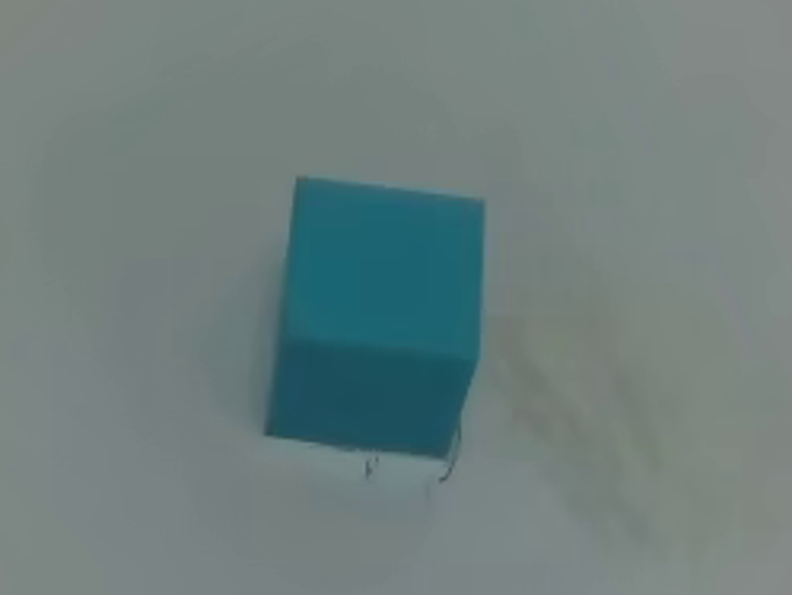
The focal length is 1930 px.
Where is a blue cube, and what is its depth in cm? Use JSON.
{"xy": [376, 316], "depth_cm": 36.4}
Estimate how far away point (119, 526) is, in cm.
38.1
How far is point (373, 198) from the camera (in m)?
0.379
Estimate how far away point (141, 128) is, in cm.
44.8
